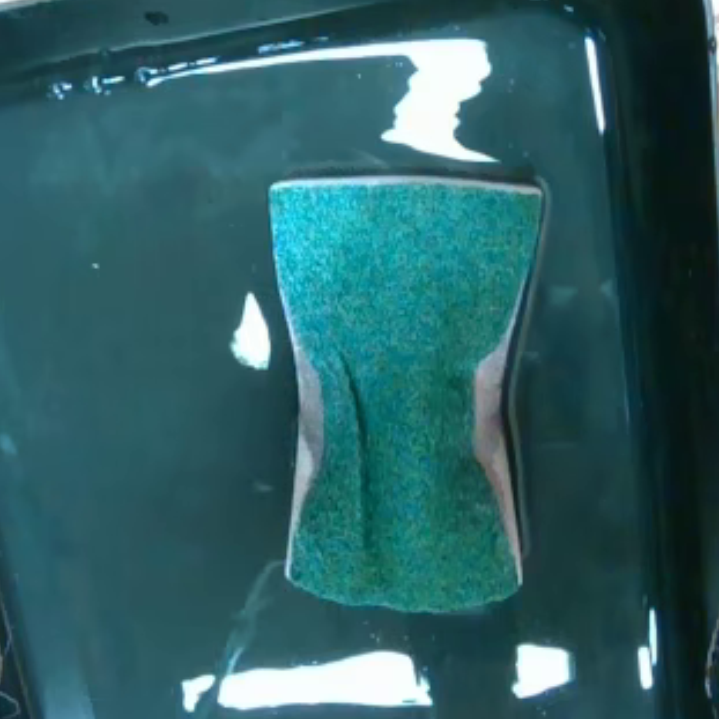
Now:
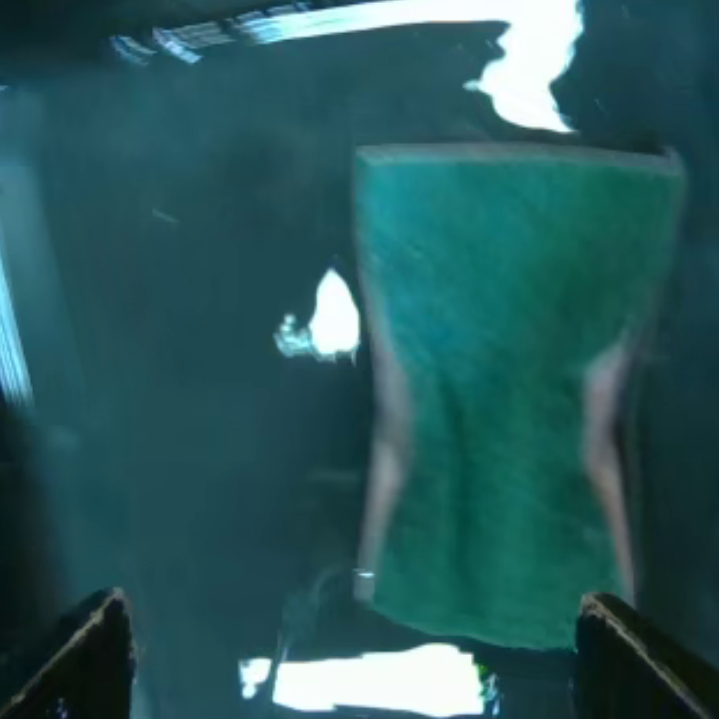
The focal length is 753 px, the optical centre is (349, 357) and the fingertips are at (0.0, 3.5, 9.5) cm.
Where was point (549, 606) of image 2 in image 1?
[446, 573]
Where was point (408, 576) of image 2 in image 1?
[326, 555]
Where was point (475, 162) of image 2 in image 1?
[368, 191]
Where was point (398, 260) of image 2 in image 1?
[306, 277]
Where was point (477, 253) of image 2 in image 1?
[372, 269]
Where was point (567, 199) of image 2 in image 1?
[446, 221]
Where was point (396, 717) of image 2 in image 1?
[340, 709]
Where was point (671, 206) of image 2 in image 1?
[535, 227]
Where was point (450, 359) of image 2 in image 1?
[354, 362]
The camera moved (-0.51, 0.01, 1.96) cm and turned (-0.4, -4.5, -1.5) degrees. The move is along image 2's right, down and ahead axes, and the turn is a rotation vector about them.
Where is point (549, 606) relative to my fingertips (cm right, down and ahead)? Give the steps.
Match in image 1: (446, 573)
Lens distortion: small
With the camera's turn undone = (446, 573) rotated by (0.4, 4.5, 1.5) degrees = (501, 573)
Shift in x = 501 − 549 = -48 px
Pixels from centre = 501 − 349 = 152 px
Depth = (focal length × move right − pixels from centre × move ahead) ÷ shift = (753 × (-0.51) − 152 × 1.96) ÷ (-48) = (-384.03 − 297.92) ÷ (-48) = -681.95 ÷ (-48) = 14.2 cm
Right of the camera = (x − centre x) × depth ÷ focal length = (549 − 349) × 14.2 ÷ 753 = 3.8 cm
Down from the camera = (y − centre y) × depth ÷ focal length = (606 − 357) × 14.2 ÷ 753 = 4.7 cm
Offset = (right, down, depth) − fingertips = (3.8, 4.7, 14.2) − (0.0, 3.5, 9.5) = (3.8, 1.2, 4.7) cm
If I closed now, would that point be between the fingertips? no
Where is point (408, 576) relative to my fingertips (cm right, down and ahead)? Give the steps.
Match in image 1: (326, 555)
Lens distortion: small
With the camera's turn undone = (326, 555) rotated by (0.4, 4.5, 1.5) degrees = (380, 550)
Shift in x = 380 − 408 = -28 px
Pixels from centre = 380 − 349 = 31 px
Depth = (focal length × move right − pixels from centre × move ahead) ÷ shift = (753 × (-0.51) − 31 × 1.96) ÷ (-28) = (-384.03 − 60.76) ÷ (-28) = -444.79 ÷ (-28) = 15.9 cm
Right of the camera = (x − centre x) × depth ÷ focal length = (408 − 349) × 15.9 ÷ 753 = 1.2 cm
Down from the camera = (y − centre y) × depth ÷ focal length = (576 − 357) × 15.9 ÷ 753 = 4.6 cm
Offset = (right, down, depth) − fingertips = (1.2, 4.6, 15.9) − (0.0, 3.5, 9.5) = (1.2, 1.1, 6.4) cm
If I closed now, would that point be between the fingertips? no
